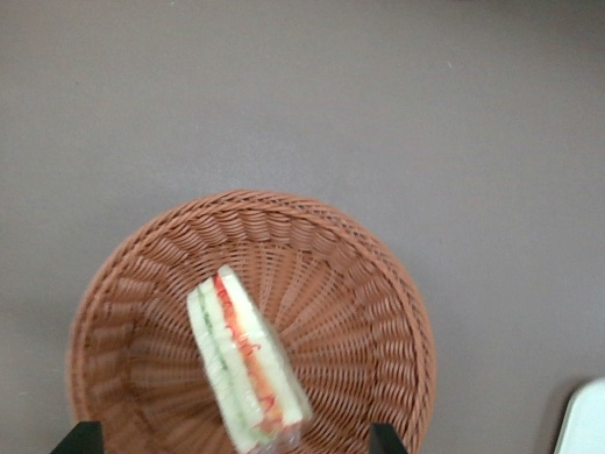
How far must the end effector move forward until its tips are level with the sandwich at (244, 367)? 0.145 meters
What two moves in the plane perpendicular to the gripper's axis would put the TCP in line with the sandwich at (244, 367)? 0.006 meters left, then 0.028 meters down
